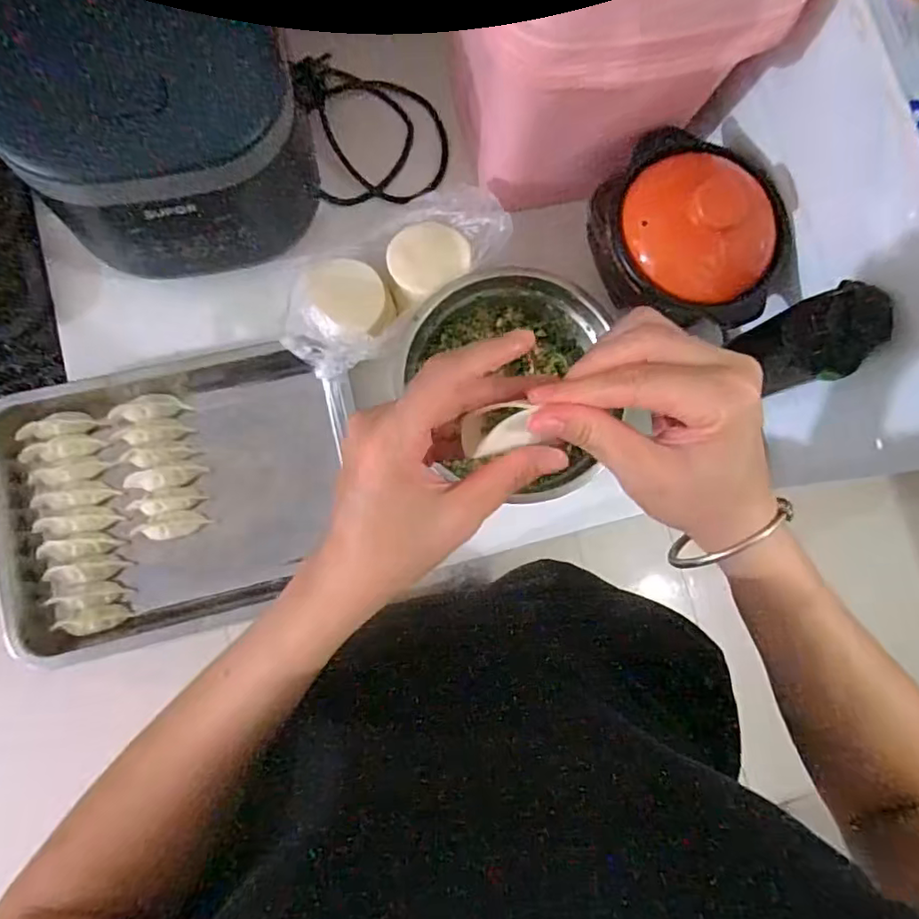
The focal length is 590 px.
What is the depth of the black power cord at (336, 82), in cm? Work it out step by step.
Edges: (290, 63), (439, 186)
Real size ~ 20.4 cm
Size in pixels = sqrt((439 - 290)**2 + (186 - 63)**2) = 193 px
Depth = focal length * real size / size in pixels = 590 * 20.4 / 193 = 62.4 cm
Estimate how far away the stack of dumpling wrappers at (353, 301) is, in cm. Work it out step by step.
Edges: (303, 296), (391, 296)
Real size ~ 8.7 cm
Size in pixels = 391 - 303 = 88 px
Depth = focal length * real size / size in pixels = 590 * 8.7 / 88 = 58.3 cm
